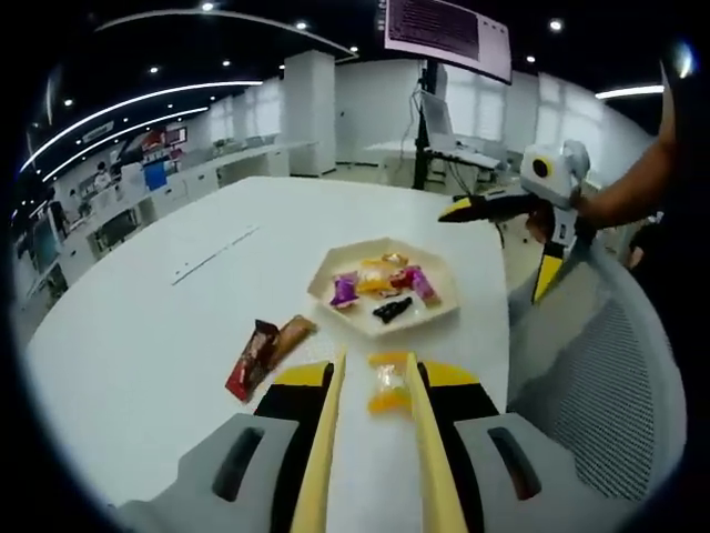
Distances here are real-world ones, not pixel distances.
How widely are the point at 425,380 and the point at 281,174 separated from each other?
11.006 feet

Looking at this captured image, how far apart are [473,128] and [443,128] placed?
3.578 m

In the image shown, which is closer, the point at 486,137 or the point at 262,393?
the point at 262,393

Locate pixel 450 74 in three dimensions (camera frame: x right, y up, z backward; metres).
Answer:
(1.453, 3.462, -3.100)

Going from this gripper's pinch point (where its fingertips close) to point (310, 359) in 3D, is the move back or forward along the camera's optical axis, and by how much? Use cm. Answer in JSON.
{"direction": "forward", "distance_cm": 12.8}

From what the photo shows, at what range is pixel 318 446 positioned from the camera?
0.167ft

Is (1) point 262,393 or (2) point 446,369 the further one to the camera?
(1) point 262,393

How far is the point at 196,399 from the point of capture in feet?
0.594

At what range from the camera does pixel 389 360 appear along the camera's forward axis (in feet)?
0.787

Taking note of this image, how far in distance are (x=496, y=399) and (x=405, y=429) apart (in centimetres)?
10.6

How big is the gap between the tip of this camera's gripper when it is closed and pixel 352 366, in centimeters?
13.9

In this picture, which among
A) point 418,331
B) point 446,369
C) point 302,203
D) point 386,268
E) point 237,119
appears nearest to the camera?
point 446,369

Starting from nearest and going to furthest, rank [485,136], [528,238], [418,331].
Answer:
1. [418,331]
2. [528,238]
3. [485,136]

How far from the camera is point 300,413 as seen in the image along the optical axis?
0.216 ft

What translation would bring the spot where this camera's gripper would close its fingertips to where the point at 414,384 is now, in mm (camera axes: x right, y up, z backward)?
(20, 1, 39)

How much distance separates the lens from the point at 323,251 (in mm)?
452

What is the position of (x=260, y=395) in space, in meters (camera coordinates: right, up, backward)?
(-0.121, -0.144, -0.204)

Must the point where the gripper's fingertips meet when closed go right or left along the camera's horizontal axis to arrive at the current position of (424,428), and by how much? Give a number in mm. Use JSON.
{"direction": "right", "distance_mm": 19}

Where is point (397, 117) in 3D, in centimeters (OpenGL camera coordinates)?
(49.5, 280.8, -387.6)

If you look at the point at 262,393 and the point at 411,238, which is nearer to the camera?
the point at 262,393

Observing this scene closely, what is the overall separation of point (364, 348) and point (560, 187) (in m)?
0.298

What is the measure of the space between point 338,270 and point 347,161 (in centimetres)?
485.0

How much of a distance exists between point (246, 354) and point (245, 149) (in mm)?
4668

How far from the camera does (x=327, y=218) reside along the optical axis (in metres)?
0.594

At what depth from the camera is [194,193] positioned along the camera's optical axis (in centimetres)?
176.6

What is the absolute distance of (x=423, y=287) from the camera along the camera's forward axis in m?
0.329

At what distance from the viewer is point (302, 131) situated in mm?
3638
